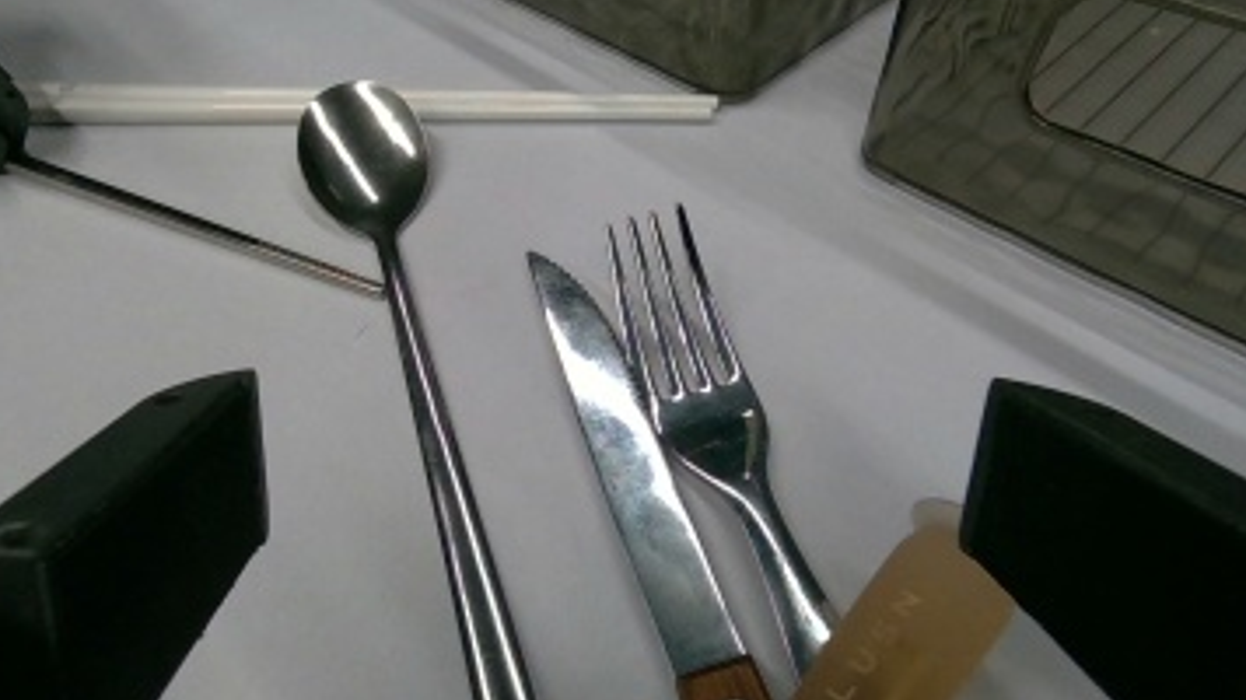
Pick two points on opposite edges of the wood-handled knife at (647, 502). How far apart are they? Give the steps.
Physical size ~ 1.4 cm
Endpoints: (612, 516), (678, 492)
Apparent size = sqrt((678 - 612)**2 + (516 - 492)**2) = 70 px
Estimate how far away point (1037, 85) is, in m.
0.22
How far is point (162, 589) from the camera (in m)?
0.07
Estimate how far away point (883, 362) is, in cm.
16.5
